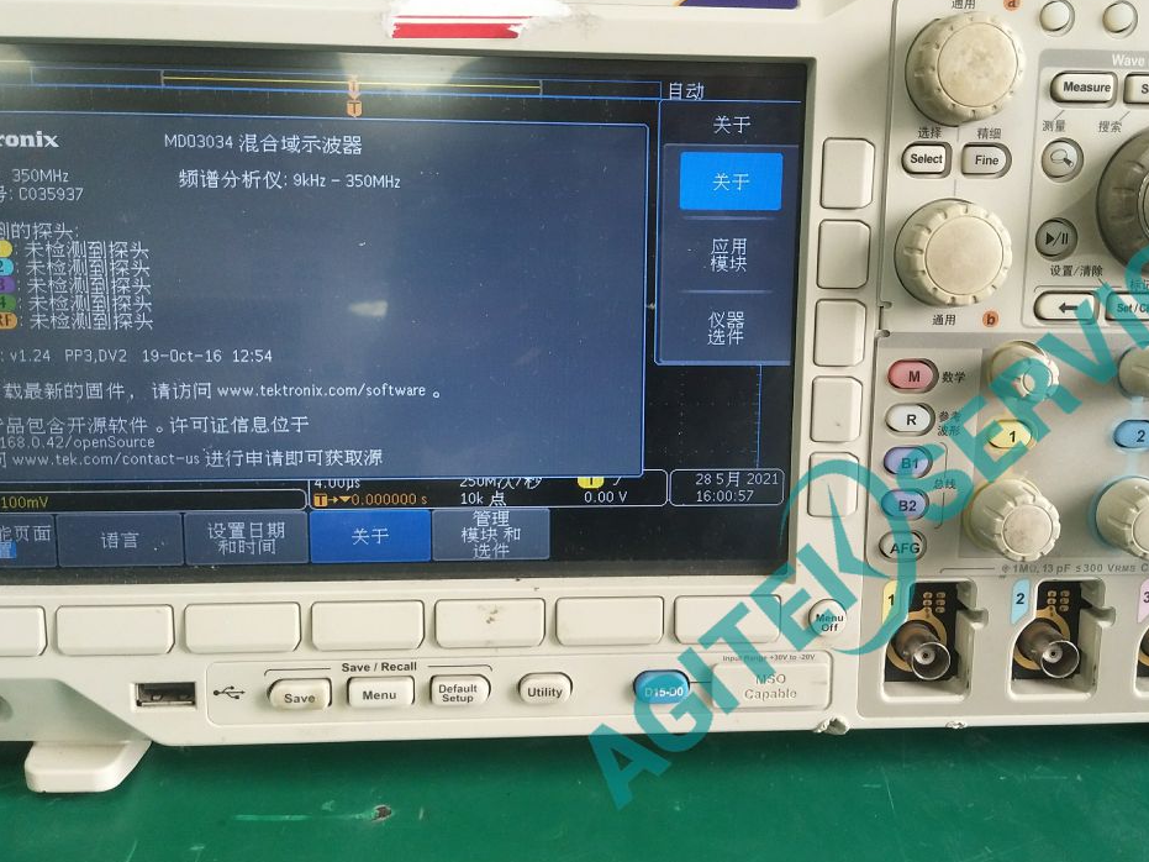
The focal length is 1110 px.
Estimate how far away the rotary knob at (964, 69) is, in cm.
24.2
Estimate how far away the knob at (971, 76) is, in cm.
24.2
